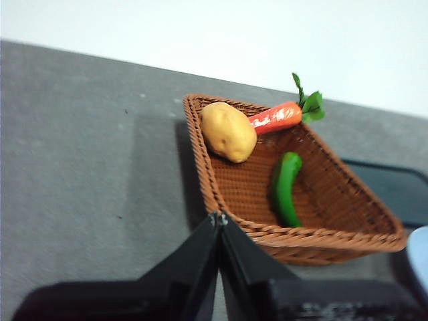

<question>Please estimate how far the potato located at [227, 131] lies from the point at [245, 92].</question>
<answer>about 388 mm</answer>
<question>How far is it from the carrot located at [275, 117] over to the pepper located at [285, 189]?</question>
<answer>about 145 mm</answer>
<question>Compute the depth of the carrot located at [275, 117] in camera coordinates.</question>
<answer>about 452 mm</answer>
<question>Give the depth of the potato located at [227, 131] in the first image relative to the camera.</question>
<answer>about 379 mm</answer>
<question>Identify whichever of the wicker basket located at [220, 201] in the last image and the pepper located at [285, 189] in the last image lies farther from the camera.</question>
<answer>the pepper</answer>
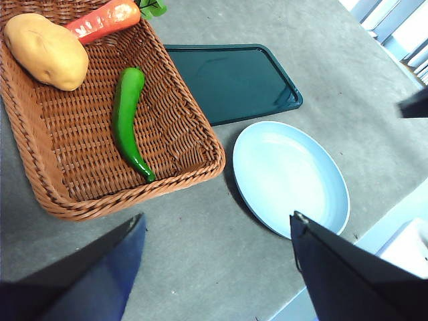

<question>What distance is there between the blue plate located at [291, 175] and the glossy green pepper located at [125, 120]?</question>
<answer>about 257 mm</answer>
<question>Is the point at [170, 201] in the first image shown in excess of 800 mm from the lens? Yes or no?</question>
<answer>no</answer>
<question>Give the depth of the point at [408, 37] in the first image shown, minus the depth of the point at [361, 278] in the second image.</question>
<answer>770 mm</answer>
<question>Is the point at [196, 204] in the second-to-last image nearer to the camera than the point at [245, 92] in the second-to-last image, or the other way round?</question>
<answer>the point at [196, 204] in the second-to-last image</answer>
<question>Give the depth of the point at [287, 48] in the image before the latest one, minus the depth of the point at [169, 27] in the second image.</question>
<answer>244 mm</answer>
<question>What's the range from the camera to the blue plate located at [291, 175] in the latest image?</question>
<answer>about 468 mm</answer>
